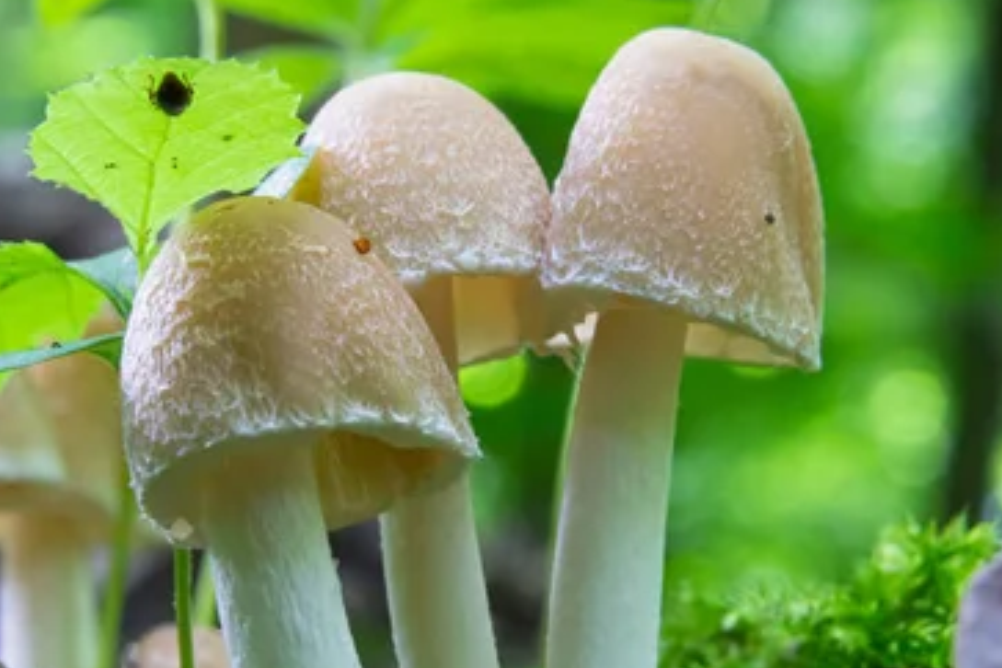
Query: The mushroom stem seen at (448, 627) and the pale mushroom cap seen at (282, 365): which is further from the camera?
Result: The mushroom stem, by depth.
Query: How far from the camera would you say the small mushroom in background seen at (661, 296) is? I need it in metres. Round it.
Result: Roughly 0.17 metres.
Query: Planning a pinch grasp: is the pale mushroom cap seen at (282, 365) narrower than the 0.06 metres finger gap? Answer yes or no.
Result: Yes
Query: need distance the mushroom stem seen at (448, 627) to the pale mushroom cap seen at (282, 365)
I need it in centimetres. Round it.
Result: Close to 3 centimetres.
